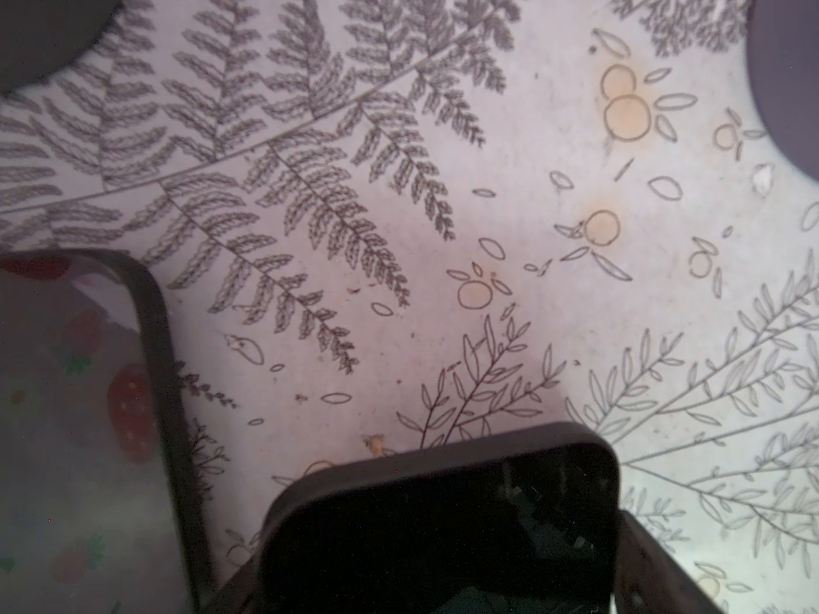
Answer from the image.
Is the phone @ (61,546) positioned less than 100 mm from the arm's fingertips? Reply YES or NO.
YES
